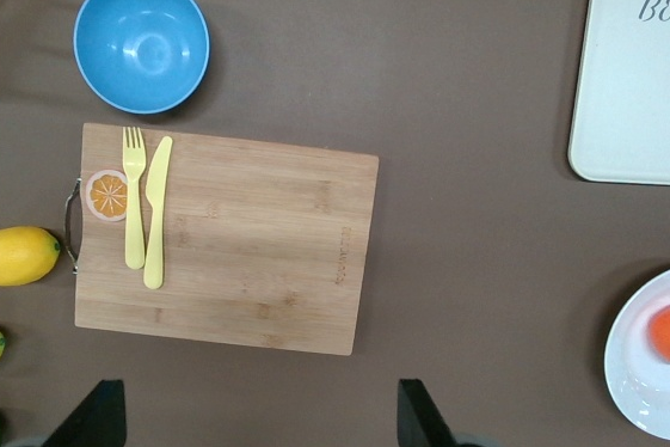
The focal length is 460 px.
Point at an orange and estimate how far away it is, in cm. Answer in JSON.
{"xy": [105, 185], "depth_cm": 51.4}
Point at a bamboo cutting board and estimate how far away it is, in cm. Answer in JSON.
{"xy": [268, 220], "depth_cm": 52.3}
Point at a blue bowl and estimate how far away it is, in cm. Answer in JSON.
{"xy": [140, 36], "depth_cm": 49.5}
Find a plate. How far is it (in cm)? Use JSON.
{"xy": [637, 371], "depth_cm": 55.7}
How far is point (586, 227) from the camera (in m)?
0.543
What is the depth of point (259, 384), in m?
0.566
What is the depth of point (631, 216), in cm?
54.2
